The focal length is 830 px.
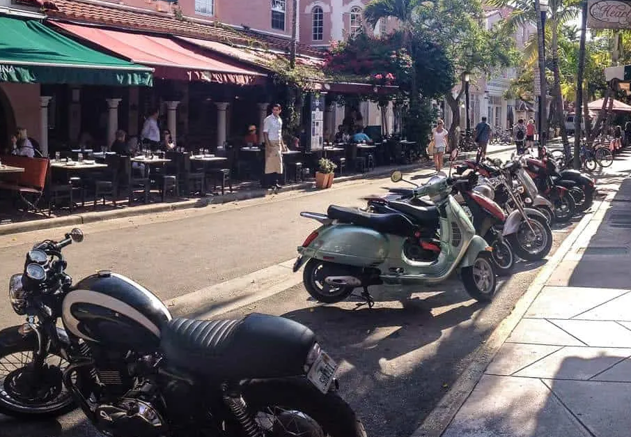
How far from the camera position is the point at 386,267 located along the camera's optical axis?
24.4ft

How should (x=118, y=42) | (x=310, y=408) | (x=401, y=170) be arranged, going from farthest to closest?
1. (x=401, y=170)
2. (x=118, y=42)
3. (x=310, y=408)

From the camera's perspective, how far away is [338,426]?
12.1 ft

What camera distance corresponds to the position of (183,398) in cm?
376

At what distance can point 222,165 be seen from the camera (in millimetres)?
20119

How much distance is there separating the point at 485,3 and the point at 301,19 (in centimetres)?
816

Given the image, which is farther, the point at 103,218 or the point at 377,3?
the point at 377,3

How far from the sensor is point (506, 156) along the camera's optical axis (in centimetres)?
3617

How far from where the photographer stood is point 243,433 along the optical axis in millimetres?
3746

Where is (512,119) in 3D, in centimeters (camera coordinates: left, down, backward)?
(-1776, -890, -7545)

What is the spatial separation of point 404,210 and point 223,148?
12.7 meters

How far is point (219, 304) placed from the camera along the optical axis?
316 inches

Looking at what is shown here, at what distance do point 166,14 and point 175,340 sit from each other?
2077 cm

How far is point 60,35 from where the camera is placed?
16.3m

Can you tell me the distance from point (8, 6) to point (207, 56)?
5.51m

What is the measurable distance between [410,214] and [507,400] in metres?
2.73

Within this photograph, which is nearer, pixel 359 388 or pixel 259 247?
pixel 359 388

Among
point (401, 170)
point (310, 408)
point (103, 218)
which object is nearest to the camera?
point (310, 408)

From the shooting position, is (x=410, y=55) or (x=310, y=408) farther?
(x=410, y=55)

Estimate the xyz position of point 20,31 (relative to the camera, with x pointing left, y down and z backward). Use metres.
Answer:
(5.38, -3.41, -15.03)

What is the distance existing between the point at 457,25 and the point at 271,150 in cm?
1764

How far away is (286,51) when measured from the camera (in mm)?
25969

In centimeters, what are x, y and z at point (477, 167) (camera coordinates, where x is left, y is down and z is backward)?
(-178, -56, -919)
